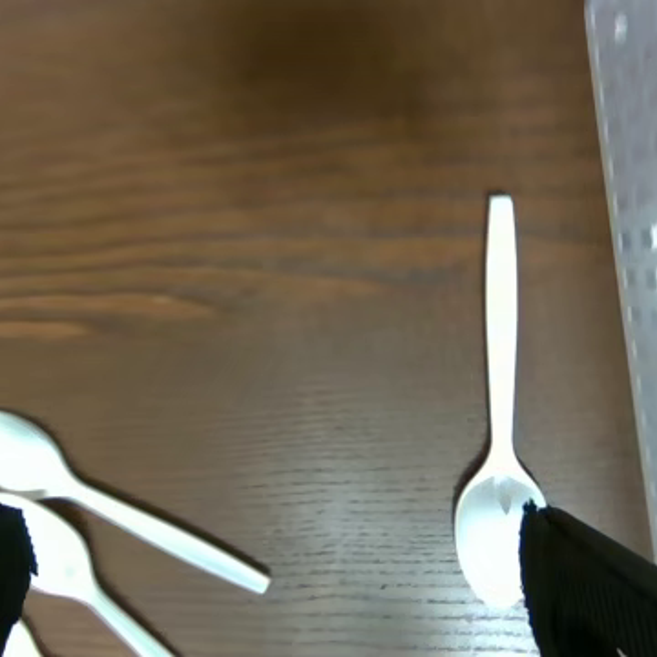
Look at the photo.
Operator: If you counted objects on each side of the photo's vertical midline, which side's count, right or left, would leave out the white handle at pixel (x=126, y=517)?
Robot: right
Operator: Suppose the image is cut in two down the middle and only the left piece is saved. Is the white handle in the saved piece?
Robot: yes
